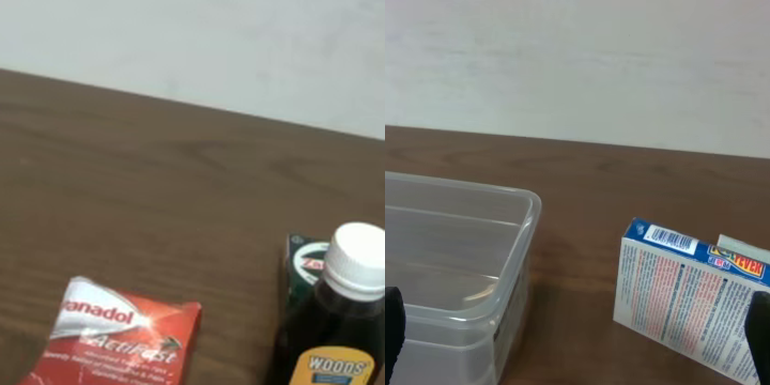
how far the white cap at 364,259 from the red box at 105,376
Give it in centimeters. Reply in plain English. The direct distance between the white cap at 364,259 and the red box at 105,376 works out to 12.0 centimetres.
how far point 253,356 from point 19,89
Give it in centimeters. Reply in plain English. The direct distance between point 253,356 and point 19,89 works out to 36.9 centimetres.
how far point 175,20 from point 32,345
Give it in centimeters. Reply in plain English. The direct distance between point 175,20 and point 32,345 works out to 35.0 centimetres.
how far point 209,247 from point 47,227
Give it in centimeters. Reply in plain English. The direct distance between point 209,247 and point 47,227 works out to 10.8 centimetres.
Does the red box at 105,376 appear closer to the camera than point 279,65 in this picture? Yes.
Estimate how far from the lens point 32,345 is. Give it in centimeters. Reply in plain English. The z-distance from the camera to point 32,345 is 32.1 centimetres.
Figure out whether the white cap at 364,259 or point 209,247 is nearer the camera. Reply in plain English. In the comparison between point 209,247 and the white cap at 364,259, the closer to the camera is the white cap at 364,259.
Compute the depth of point 47,227 in camera coordinates. Give it in centimeters. Reply in plain English. The distance from the camera to point 47,227 is 40.8 centimetres.
